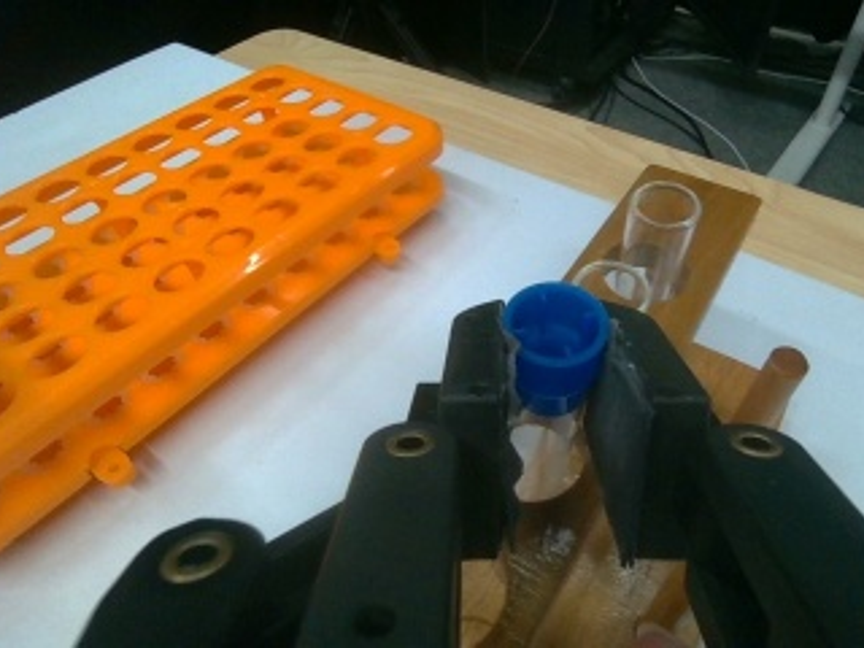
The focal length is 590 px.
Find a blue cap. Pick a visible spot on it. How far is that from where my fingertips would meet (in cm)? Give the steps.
Where the fingertips would meet: pixel (536, 357), depth ≈ 11.2 cm
Blue cap: pixel (557, 322), depth ≈ 8.6 cm
Forward = object depth - fingertip depth = 8.6 - 11.2 = -2.6 cm
Right of the fingertips ≈ 0.1 cm
Down from the fingertips ≈ -0.7 cm
Total distance = sqrt(forward^2 + right^2 + down^2) = sqrt((-2.6)^2 + 0.1^2 + (-0.7)^2) = 2.7 cm
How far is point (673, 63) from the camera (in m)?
1.753
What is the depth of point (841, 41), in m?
1.748
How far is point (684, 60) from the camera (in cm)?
175.9
